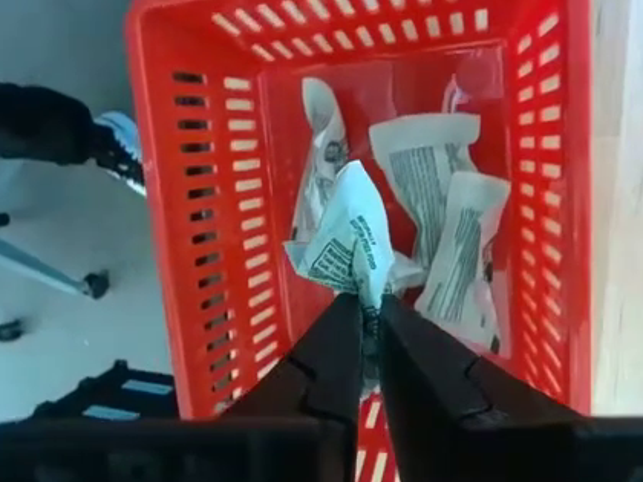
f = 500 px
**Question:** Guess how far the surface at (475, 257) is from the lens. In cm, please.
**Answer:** 15.6

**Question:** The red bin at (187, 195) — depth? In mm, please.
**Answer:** 150

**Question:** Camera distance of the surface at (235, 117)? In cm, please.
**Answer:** 16.8

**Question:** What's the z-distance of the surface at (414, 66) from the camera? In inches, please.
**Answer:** 6.4

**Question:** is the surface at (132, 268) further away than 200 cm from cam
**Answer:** no

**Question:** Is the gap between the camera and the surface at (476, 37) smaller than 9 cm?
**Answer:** no

